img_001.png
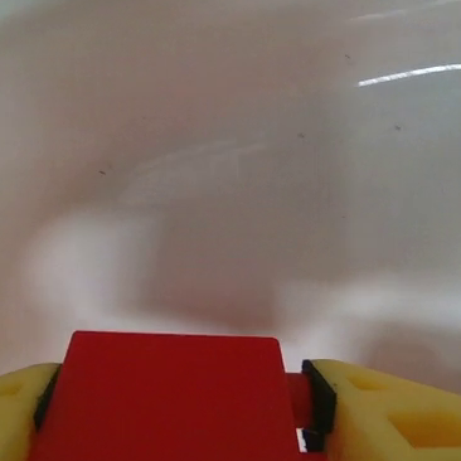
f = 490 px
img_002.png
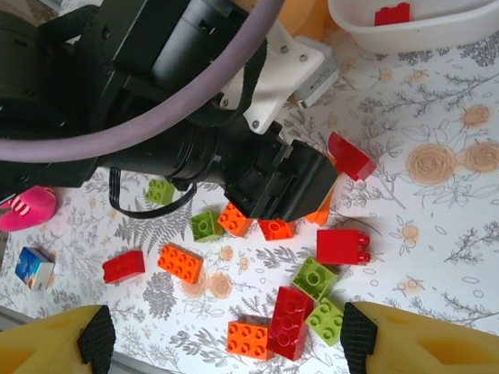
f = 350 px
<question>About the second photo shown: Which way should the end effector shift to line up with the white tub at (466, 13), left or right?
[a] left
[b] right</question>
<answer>b</answer>
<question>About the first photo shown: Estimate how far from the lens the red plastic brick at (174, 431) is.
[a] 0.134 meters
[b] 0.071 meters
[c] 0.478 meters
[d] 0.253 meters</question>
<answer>b</answer>
